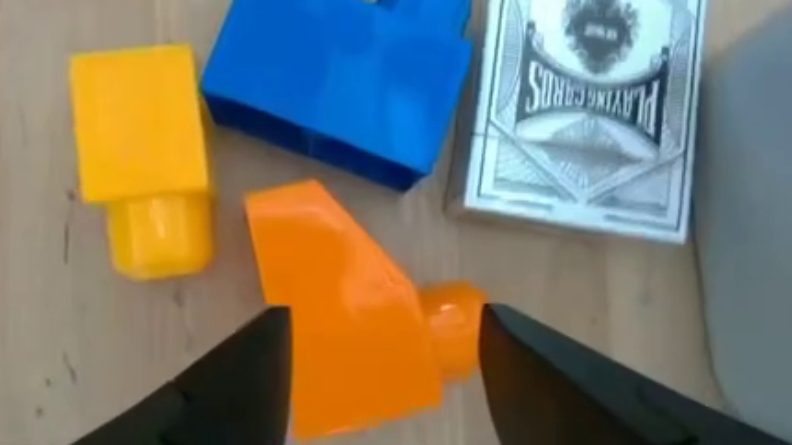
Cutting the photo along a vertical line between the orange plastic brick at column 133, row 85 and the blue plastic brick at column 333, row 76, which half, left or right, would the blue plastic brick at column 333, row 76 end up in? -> right
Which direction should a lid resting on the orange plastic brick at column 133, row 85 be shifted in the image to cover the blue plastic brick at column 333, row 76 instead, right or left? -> right
